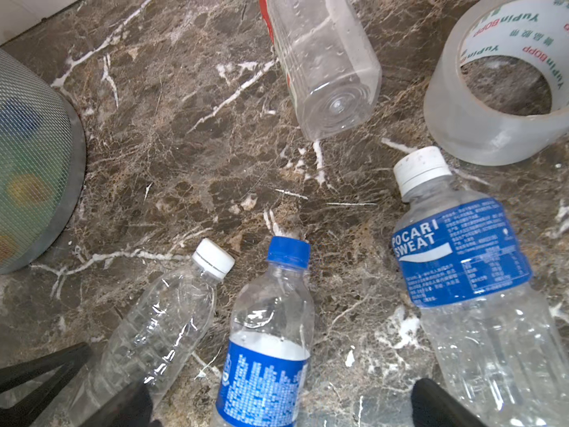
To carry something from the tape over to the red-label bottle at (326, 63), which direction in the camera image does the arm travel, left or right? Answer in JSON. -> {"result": "left"}
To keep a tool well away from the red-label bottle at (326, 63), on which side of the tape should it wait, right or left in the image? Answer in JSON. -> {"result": "right"}
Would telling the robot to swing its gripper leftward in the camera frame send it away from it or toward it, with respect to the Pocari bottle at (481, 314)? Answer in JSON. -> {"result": "away from it"}
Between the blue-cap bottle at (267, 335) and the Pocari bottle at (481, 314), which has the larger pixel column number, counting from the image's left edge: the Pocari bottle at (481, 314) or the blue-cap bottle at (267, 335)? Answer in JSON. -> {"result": "the Pocari bottle"}
